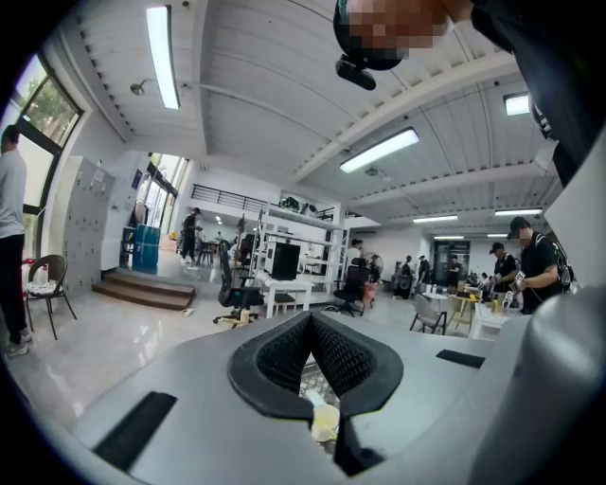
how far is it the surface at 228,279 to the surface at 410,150 3.1 m
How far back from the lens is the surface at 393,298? 3.9 m
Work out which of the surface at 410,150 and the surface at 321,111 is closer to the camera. the surface at 321,111
